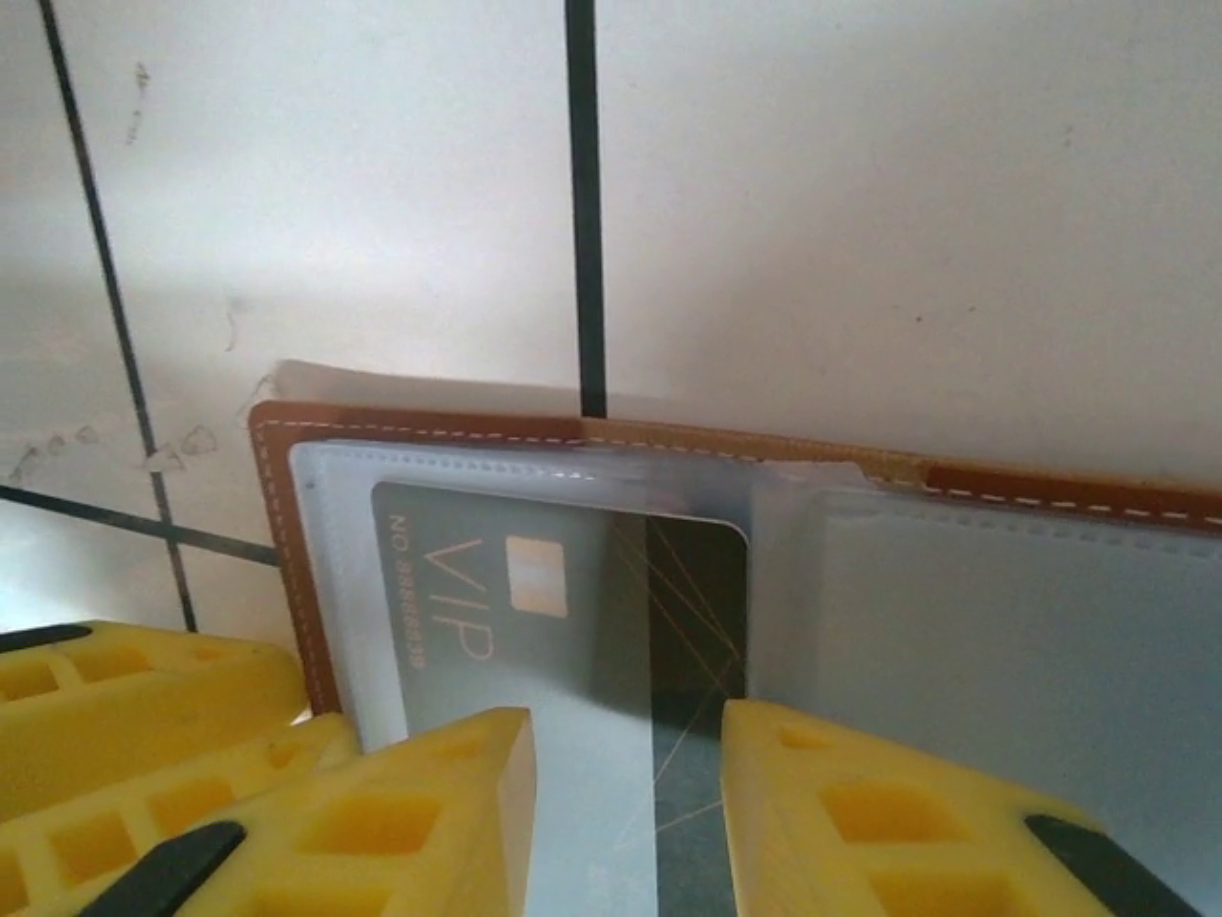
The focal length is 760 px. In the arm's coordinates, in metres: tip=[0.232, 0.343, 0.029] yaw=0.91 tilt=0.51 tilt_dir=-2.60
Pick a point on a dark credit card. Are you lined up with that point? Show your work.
Dark credit card: pixel (697, 593)
Where the gripper would land: (653, 712)
Gap right in the picture ≈ 0.006 m
Gap up in the picture ≈ 0.019 m
Picture right, in the arm's axes = (cos(yaw), sin(yaw)) = (cos(0.91), sin(0.91)) = (0.614, 0.790)
Picture up, in the arm's axes = (-sin(yaw), cos(yaw)) = (-0.790, 0.614)
Move = gap right × picture right + gap up × picture up = 0.006 × (0.614, 0.790) + 0.019 × (-0.790, 0.614) = (-0.011, 0.016) m
New position = tip + move = (0.232, 0.343) + (-0.011, 0.016) = (0.221, 0.359) m
Distance to move = √((-0.011)² + 0.016²) = 0.019 m
Lined up (within 0.02 m)? 0.019 < 0.02, so yes
